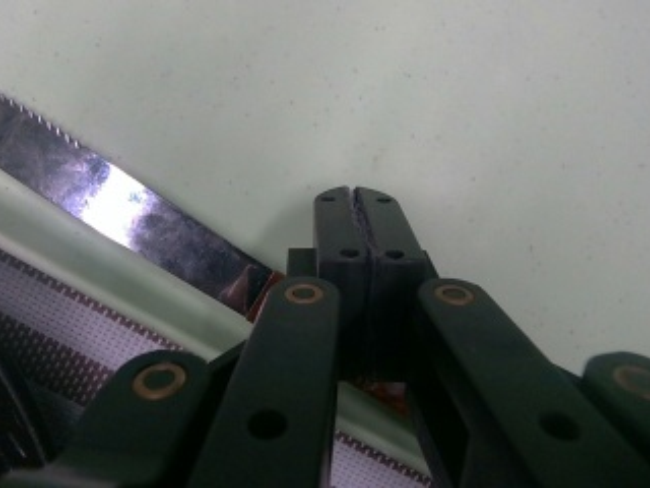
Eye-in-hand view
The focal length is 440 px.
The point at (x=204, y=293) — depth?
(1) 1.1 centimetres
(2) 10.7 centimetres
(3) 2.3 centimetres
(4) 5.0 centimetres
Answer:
(2)
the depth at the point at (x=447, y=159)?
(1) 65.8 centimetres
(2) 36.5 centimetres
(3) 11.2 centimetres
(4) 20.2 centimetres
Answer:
(3)
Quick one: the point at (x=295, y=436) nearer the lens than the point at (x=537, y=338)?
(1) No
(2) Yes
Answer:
(2)
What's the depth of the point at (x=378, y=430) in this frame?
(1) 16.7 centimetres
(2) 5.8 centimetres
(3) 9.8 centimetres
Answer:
(3)
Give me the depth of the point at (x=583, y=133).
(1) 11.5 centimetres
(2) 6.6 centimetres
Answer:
(1)
